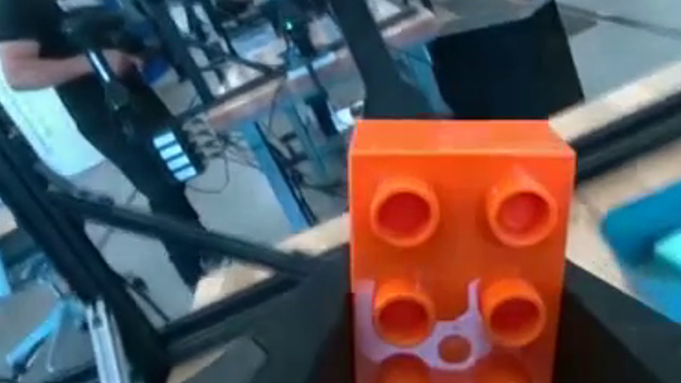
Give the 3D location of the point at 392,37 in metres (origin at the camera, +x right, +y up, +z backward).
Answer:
(0.160, 0.458, -1.742)

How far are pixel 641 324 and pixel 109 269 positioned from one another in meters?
0.641

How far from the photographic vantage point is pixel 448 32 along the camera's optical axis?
255.8cm

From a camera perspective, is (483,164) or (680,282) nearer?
(483,164)

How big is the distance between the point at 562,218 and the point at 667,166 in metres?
0.573

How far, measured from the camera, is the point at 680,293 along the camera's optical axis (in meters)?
0.376

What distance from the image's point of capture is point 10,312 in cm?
346.7

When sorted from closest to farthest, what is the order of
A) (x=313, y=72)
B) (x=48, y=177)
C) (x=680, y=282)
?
(x=680, y=282)
(x=48, y=177)
(x=313, y=72)

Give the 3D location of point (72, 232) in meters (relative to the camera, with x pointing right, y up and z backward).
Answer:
(-0.262, -0.040, -0.612)

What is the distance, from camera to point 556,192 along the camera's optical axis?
0.263 feet

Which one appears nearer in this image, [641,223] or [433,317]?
[433,317]

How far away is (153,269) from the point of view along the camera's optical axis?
2888 millimetres

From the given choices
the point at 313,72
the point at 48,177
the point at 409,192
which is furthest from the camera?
the point at 313,72

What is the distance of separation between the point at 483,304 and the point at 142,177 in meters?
2.018

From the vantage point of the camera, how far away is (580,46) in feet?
10.786

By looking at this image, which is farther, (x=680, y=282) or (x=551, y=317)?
(x=680, y=282)

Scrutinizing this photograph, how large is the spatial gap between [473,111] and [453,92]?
0.124 meters

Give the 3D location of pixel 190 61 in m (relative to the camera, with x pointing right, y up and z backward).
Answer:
(-0.502, 0.443, -2.056)

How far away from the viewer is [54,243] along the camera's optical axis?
61.0 cm

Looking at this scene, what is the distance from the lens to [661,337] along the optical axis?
0.227 ft

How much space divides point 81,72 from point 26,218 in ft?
4.799

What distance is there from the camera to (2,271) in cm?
247.2

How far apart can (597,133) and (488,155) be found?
0.647 m
